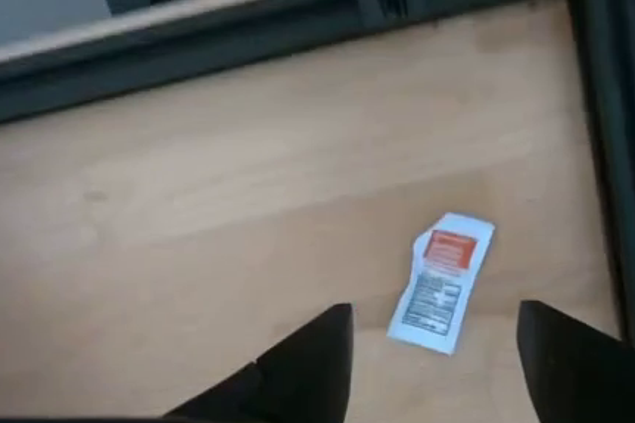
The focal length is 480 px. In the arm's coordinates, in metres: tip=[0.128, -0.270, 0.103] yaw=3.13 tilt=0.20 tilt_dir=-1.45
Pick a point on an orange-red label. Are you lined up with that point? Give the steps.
Orange-red label: pixel (450, 249)
Where the gripper would land: (418, 243)
Gap right in the image ≈ 0.014 m
Gap up in the image ≈ -0.003 m
Image right, in the arm's axes = (cos(yaw), sin(yaw)) = (cos(3.13), sin(3.13)) = (-1.000, 0.012)
Image up, in the arm's axes = (-sin(yaw), cos(yaw)) = (-0.012, -1.000)
Move = gap right × image right + gap up × image up = 0.014 × (-1.000, 0.012) + (-0.003) × (-0.012, -1.000) = (-0.014, 0.003) m
Target = tip + move = (0.128, -0.270) + (-0.014, 0.003) = (0.114, -0.267) m
Length of the move = √((-0.014)² + 0.003²) = 0.014 m
Lined up (within 0.02 m)? 0.014 < 0.02, so yes
